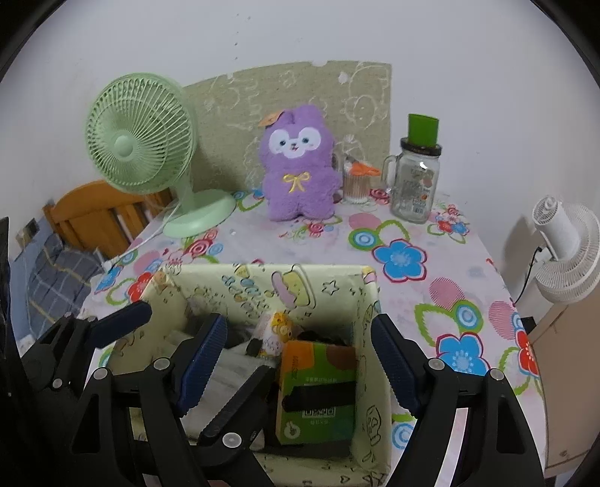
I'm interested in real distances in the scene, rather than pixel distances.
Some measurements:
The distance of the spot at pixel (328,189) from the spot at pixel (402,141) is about 15.2 centimeters.
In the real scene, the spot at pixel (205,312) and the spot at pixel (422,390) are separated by 21.2 centimeters, point to point.
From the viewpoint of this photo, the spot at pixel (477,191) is 42.8 centimeters away.
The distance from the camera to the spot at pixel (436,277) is 27.5 centimeters.
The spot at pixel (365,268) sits 17.1 centimeters from the camera.
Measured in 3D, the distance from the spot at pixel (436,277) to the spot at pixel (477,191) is 35.2 centimeters.
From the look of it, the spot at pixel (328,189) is 37.7 centimeters from the camera.
